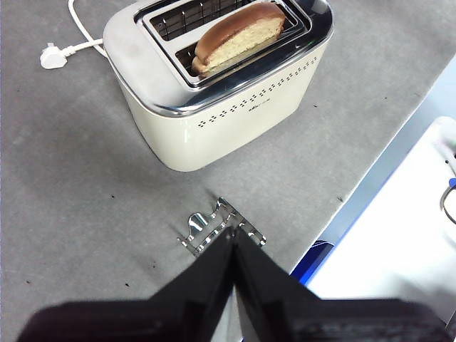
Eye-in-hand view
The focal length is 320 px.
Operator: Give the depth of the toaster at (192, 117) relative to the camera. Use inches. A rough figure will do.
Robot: 13 inches
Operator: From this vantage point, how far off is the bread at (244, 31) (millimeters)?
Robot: 307 millimeters
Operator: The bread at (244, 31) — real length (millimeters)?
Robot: 98 millimeters
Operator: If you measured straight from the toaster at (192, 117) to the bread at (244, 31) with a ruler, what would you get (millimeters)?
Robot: 95 millimeters
